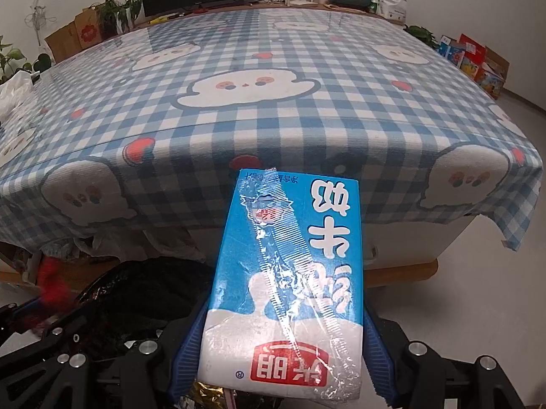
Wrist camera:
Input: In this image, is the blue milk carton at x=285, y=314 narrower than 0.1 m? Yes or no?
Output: yes
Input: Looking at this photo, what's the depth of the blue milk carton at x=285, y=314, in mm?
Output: ~99 mm
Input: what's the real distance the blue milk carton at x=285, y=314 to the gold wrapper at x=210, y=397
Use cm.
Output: ~40.4 cm
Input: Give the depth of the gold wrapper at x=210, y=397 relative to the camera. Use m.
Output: ~0.378 m
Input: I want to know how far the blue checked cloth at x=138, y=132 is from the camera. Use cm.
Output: ~16.6 cm
